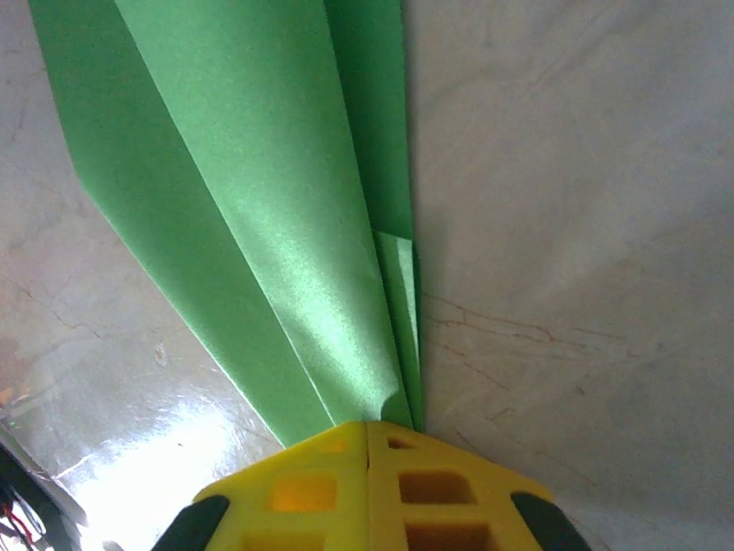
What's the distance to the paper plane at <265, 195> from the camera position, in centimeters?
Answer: 8.0 cm.
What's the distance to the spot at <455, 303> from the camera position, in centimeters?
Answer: 7.2 cm.
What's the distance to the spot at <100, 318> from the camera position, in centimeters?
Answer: 15.1 cm.
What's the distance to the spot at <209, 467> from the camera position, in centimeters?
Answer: 14.4 cm.
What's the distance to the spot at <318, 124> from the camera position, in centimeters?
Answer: 6.9 cm.
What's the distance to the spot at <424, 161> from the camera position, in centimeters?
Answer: 6.6 cm.
